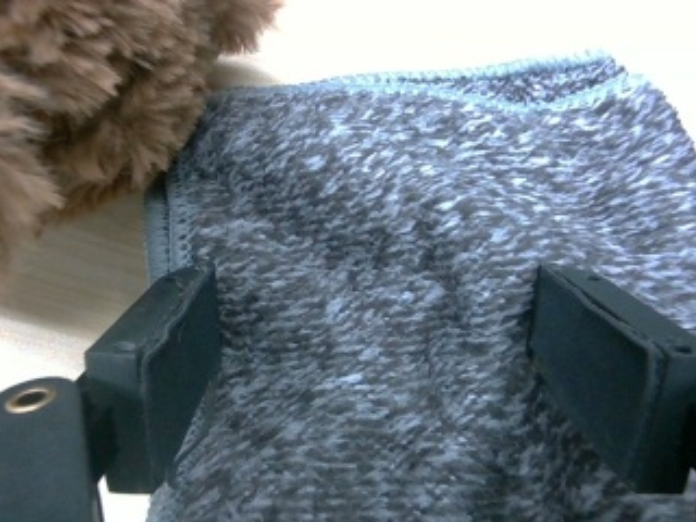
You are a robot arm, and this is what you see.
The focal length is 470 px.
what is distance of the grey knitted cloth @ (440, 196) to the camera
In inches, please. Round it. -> 4 in
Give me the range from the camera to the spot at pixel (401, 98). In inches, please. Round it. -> 5 in
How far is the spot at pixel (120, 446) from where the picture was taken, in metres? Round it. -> 0.06 m
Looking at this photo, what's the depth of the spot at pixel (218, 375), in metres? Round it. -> 0.09 m
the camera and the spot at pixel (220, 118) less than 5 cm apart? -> no
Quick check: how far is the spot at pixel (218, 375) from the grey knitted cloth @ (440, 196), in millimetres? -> 56 mm
